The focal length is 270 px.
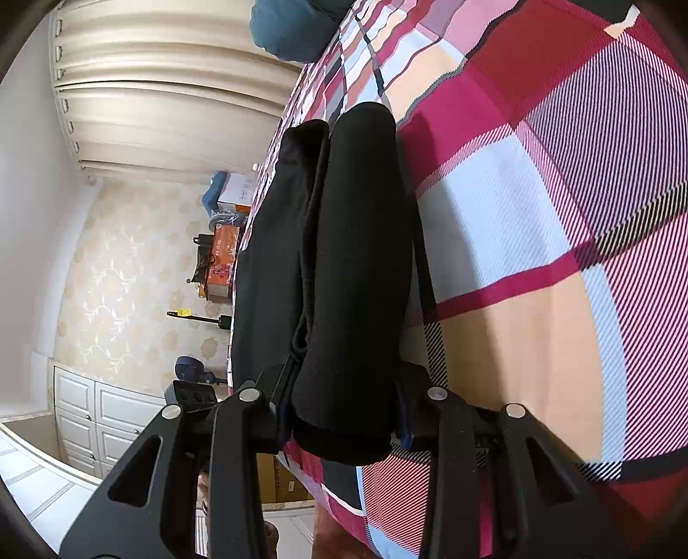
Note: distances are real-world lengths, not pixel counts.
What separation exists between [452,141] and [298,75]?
153.6 cm

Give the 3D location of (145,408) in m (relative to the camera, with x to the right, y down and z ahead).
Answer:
(-1.590, 1.045, 1.477)

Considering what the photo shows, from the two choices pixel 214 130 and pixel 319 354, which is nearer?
pixel 319 354

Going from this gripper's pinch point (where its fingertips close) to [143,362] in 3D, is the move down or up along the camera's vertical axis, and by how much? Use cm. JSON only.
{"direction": "down", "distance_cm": 66.0}

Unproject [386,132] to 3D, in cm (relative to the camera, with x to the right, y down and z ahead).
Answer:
(2.0, -7.1, 11.5)

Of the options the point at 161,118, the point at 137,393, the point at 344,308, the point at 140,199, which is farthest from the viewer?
the point at 140,199

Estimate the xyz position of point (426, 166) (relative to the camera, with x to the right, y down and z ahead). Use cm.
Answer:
(4.0, -5.4, 11.7)

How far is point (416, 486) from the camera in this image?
0.09m

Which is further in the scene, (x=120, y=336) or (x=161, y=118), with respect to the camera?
(x=120, y=336)

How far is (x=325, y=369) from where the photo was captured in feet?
0.27

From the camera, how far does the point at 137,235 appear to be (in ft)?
6.03

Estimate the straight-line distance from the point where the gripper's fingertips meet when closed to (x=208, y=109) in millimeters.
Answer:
1820

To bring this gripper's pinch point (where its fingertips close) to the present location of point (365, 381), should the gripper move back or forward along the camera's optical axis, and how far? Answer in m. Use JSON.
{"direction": "back", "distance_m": 0.047}

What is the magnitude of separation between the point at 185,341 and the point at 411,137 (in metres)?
2.27

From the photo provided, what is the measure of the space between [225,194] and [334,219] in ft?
7.09

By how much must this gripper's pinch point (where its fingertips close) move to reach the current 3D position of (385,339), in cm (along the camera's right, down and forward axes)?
(1.3, -1.5, -4.0)

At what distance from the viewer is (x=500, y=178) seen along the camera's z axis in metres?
0.08

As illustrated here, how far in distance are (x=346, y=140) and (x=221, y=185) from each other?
2173 millimetres

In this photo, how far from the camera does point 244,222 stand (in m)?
2.01

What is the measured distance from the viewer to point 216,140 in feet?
5.09

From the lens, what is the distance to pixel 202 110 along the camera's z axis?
127.1 centimetres

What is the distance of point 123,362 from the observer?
5.078ft

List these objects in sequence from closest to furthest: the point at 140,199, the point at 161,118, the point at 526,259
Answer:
1. the point at 526,259
2. the point at 161,118
3. the point at 140,199

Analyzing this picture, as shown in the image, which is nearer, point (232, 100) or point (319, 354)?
point (319, 354)

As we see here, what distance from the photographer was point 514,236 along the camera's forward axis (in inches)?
2.83

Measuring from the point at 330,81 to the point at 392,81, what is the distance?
0.26 meters

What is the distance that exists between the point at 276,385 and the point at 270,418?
0.053 ft
